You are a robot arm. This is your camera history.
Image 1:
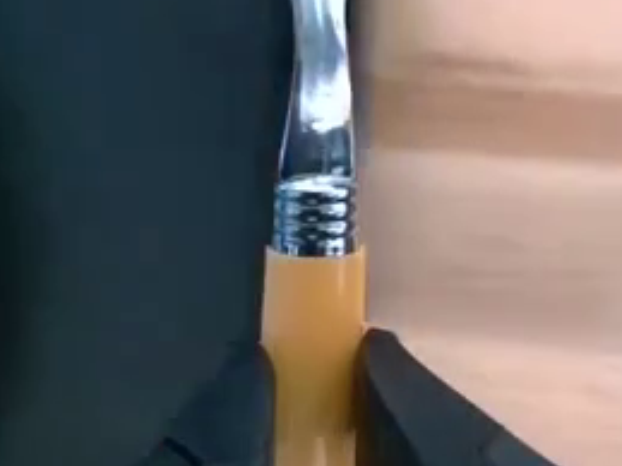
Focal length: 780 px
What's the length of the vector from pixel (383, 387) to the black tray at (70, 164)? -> roughly 14.3 cm
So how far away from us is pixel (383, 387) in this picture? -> The depth is 8.8 cm.
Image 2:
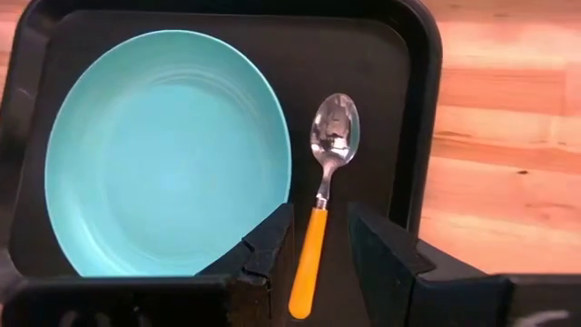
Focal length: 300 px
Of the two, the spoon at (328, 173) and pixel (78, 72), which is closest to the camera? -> Closer: the spoon at (328, 173)
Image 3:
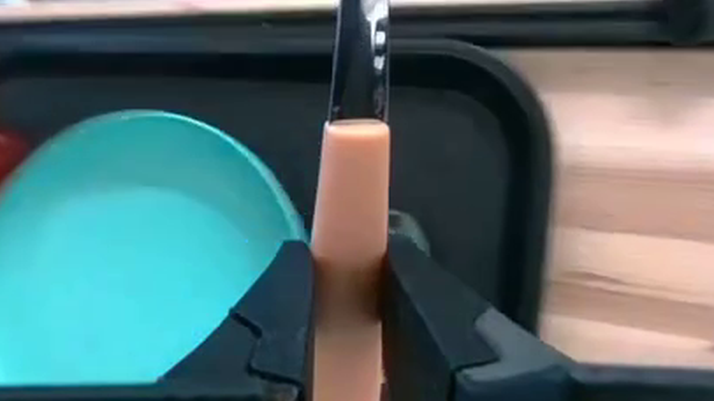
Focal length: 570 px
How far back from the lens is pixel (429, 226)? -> It's roughly 32.5 cm from the lens.
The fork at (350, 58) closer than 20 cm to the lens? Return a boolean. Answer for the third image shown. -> True
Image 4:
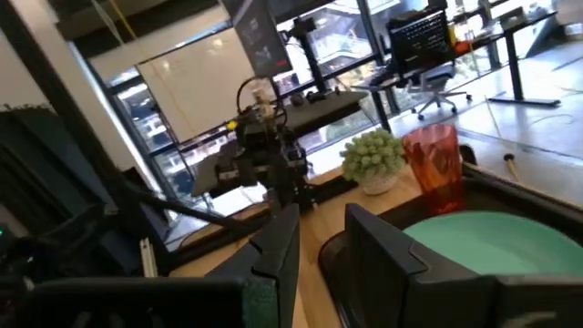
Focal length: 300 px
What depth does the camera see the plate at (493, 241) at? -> About 43.2 cm.
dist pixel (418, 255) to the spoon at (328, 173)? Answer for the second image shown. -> About 19.4 cm apart.
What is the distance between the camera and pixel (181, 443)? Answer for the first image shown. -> Pixel (181, 443) sits about 7.2 cm away.
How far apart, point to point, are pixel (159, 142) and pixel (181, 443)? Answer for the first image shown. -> It's about 14.0 cm.
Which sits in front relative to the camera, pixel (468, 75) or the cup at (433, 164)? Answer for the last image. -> The cup at (433, 164) is closest.
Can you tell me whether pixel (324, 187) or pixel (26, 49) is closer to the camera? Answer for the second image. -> Pixel (324, 187) is nearer the lens.
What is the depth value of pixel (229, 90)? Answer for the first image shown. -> Roughly 19.9 cm from the viewpoint.
